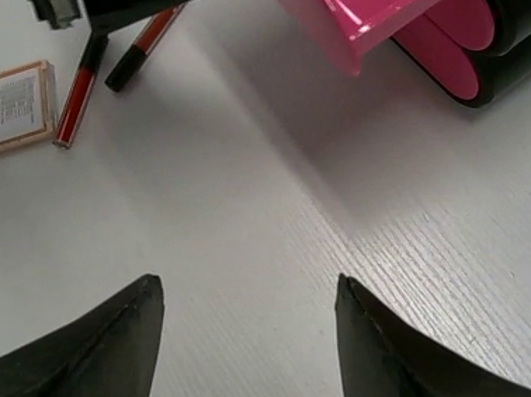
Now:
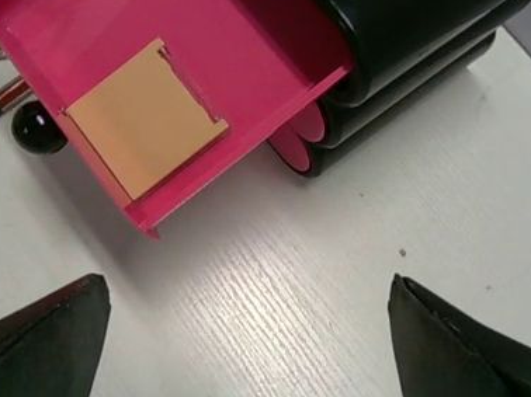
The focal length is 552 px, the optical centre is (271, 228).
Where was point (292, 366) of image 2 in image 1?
[467, 321]
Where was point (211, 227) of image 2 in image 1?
[368, 170]
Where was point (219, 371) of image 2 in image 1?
hidden
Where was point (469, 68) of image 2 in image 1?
out of view
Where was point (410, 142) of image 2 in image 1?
out of view
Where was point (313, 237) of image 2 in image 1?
[487, 176]
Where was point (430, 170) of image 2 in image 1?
out of view
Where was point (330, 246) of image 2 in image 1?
[509, 185]
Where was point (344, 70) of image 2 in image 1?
out of view
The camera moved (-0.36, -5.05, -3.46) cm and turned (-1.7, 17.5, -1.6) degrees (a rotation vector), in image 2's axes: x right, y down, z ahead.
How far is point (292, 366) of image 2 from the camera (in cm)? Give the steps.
In image 1: (467, 321)
Lens distortion: small
Corrected for the turn = (467, 321) rotated by (1.7, -17.5, 1.6) degrees = (288, 302)
Disparity in y = 302 − 366 = -64 px
Pixels from centre = 302 − 228 = 74 px
Depth = (focal length × move down − pixels from centre × move ahead) / disparity = (552 × (-5.05) − 74 × (-3.46)) / (-64) = (-2787.6 − (-256.04)) / (-64) = -2531.56 / (-64) = 39.6 cm
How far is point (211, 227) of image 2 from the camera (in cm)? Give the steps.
In image 1: (368, 170)
Lens distortion: small
Corrected for the turn = (368, 170) rotated by (1.7, -17.5, 1.6) degrees = (200, 154)
Disparity in y = 154 − 227 = -73 px
Pixels from centre = 154 − 228 = -74 px
Depth = (focal length × move down − pixels from centre × move ahead) / disparity = (552 × (-5.05) − (-74) × (-3.46)) / (-73) = (-2787.6 − 256.04) / (-73) = -3043.64 / (-73) = 41.7 cm
